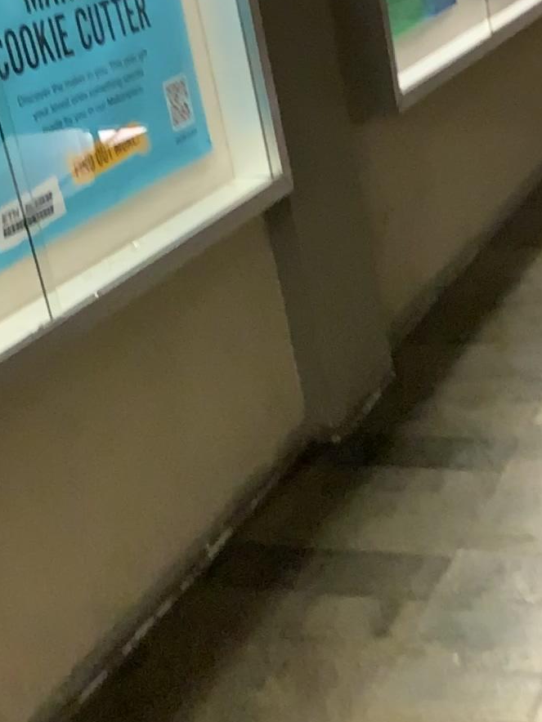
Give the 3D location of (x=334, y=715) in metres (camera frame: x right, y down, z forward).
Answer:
(0.11, 0.63, 2.36)

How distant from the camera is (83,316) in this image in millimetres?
2449

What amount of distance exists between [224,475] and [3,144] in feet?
3.49

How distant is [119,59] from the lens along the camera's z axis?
261cm

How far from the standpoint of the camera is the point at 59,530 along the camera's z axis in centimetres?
251

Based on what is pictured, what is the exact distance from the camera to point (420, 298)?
162 inches

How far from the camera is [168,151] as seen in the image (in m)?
2.80

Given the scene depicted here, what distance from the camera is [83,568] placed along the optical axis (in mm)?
2581

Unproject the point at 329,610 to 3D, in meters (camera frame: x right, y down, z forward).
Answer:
(0.12, 0.51, 2.69)

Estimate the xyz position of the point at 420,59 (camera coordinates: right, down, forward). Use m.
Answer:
(0.47, -0.95, 4.06)

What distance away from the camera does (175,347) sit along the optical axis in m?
2.86

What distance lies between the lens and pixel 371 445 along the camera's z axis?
3.38 meters

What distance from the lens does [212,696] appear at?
8.18 feet
